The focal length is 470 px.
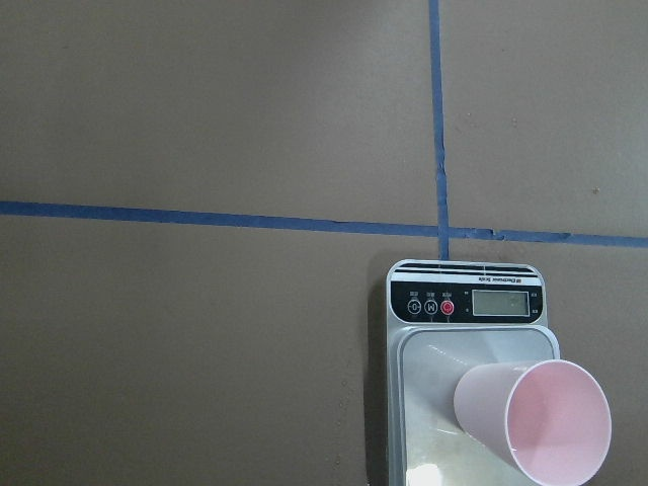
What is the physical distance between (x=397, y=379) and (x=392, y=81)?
0.26 metres

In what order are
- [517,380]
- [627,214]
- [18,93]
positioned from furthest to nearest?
[627,214] > [18,93] > [517,380]

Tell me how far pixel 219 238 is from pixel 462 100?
0.26m

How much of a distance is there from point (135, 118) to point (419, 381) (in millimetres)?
305

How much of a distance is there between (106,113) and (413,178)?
0.26 m

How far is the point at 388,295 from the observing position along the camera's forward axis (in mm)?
384

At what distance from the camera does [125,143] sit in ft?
1.22

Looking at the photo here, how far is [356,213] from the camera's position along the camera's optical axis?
407mm

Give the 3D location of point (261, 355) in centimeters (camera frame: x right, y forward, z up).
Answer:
(-5.0, 37.2, -8.7)

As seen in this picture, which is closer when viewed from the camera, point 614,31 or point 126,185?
point 126,185

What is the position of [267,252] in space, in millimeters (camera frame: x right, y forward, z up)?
(-46, 385, -6)

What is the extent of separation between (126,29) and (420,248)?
307 mm

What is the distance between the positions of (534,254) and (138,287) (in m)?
0.35

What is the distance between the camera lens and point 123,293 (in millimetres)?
355

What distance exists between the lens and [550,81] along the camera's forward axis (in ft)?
1.56

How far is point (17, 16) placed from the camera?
1.203 ft

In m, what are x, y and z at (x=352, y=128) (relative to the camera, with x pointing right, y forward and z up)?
(0.025, 0.418, 0.104)

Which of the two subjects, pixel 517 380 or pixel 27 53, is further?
pixel 27 53

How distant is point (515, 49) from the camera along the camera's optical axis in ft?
1.54

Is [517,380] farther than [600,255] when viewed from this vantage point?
No

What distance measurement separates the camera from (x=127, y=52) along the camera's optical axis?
0.38 meters

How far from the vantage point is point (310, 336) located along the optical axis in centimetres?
38.3

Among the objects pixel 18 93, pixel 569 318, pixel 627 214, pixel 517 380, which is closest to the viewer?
pixel 517 380
